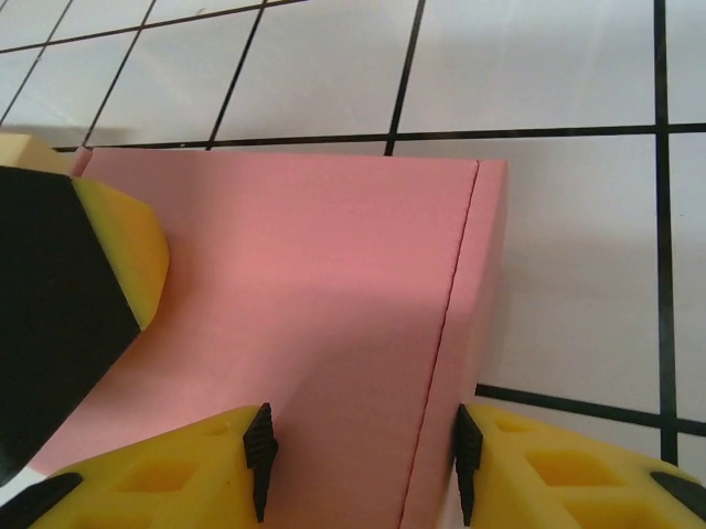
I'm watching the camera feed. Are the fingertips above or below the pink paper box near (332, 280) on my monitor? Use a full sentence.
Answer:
The fingertips appear below the pink paper box near (332, 280) in the frame.
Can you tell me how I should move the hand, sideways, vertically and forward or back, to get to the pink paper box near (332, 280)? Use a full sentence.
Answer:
The arm brings its fingertips to the pink paper box by translating the gripper 0.3 in left, 0.9 in up and 1.0 in forward.
